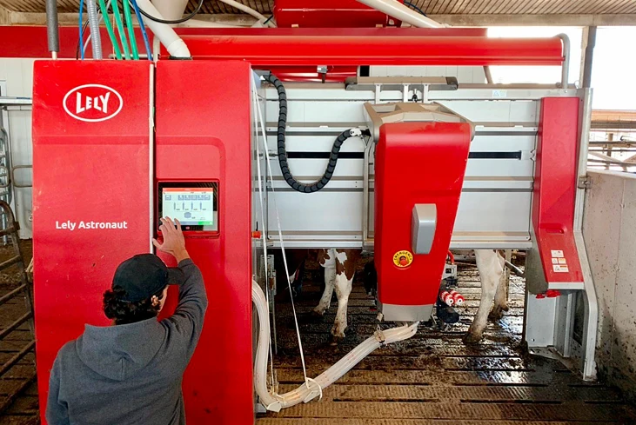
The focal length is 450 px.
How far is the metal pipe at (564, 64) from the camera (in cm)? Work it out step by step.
Opposite edges: (563, 33), (567, 87)
Physical size: about 30.5 cm
Apparent size = sqrt((567 - 563)^2 + (87 - 33)^2) = 54 px
Distance from the camera = focal length * physical size / apparent size = 450 * 30.5 / 54 = 254.2 cm
